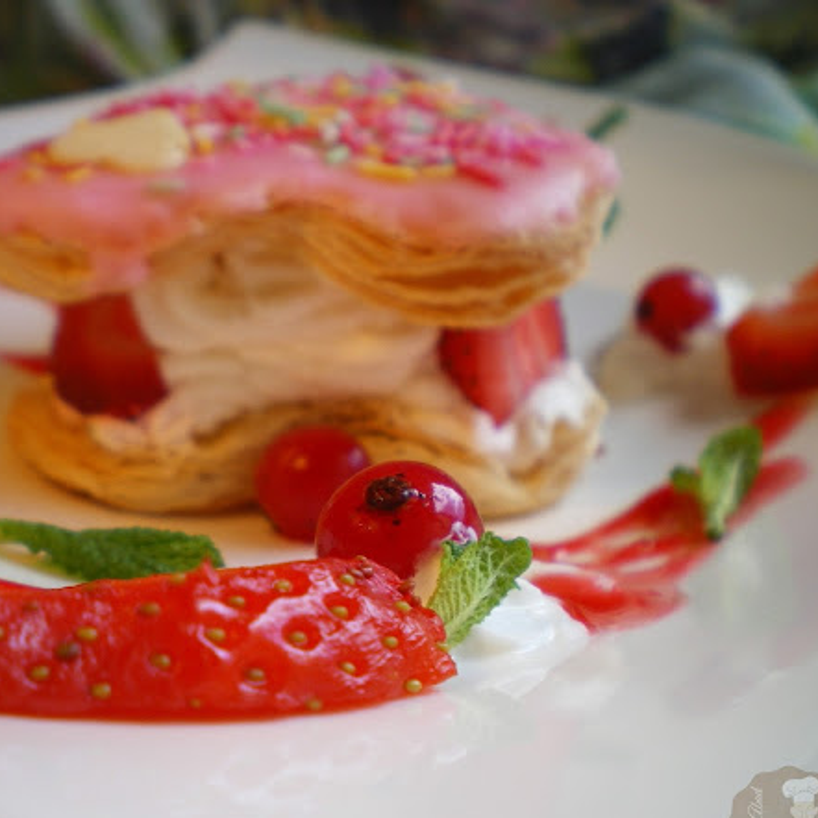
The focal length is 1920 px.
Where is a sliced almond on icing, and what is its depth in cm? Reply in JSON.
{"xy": [126, 141], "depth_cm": 17.6}
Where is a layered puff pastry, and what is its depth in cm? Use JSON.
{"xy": [298, 278], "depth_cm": 17.4}
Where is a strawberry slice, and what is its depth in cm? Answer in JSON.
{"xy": [145, 643], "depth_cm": 13.0}
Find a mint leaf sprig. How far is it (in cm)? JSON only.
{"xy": [108, 548], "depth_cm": 15.3}
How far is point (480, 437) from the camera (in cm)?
17.2
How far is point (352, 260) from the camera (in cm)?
16.7
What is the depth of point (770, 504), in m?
0.174
